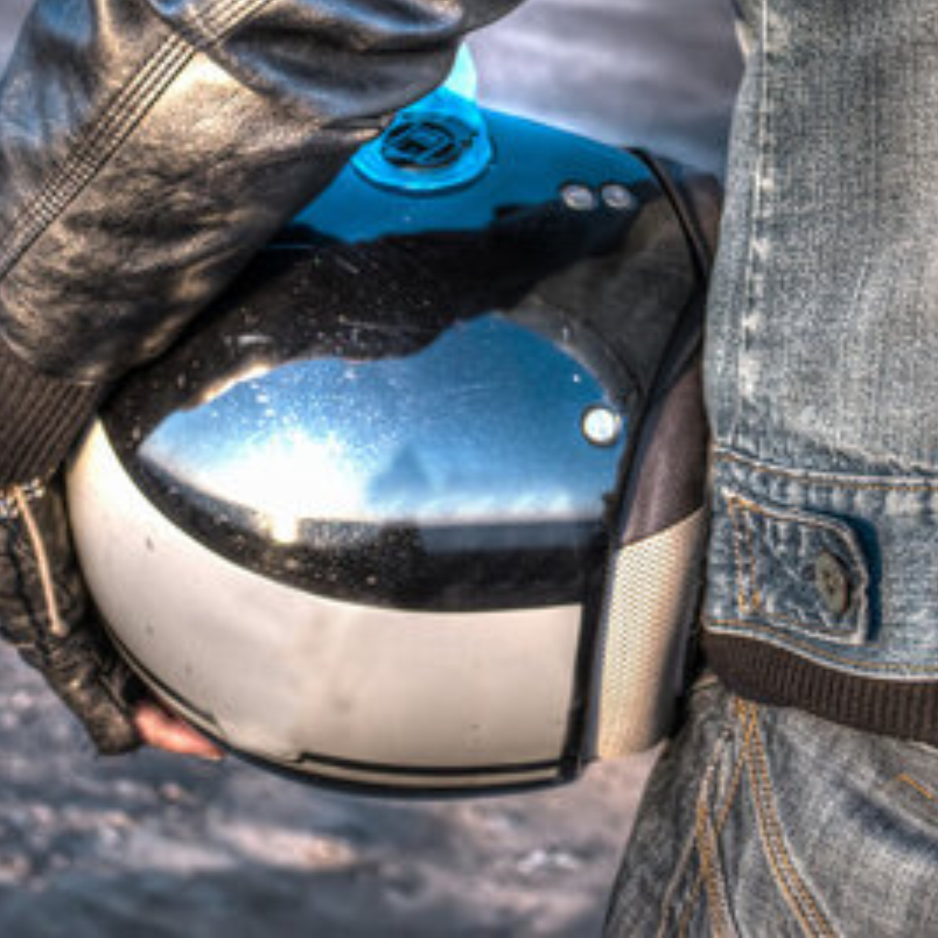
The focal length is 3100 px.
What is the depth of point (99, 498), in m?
1.091
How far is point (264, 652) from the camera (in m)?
1.071
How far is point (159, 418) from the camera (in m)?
1.074
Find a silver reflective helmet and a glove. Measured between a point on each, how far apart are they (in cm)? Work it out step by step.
Silver reflective helmet: pixel (425, 467), depth ~ 105.6 cm
Glove: pixel (15, 579), depth ~ 112.1 cm
Gap across the image ~ 16.1 cm
Depth gap = 112.1 - 105.6 = 6.5 cm
Distance = sqrt(gap across the image**2 + depth gap**2) = sqrt(16.1**2 + 6.5**2) = 17.4 cm
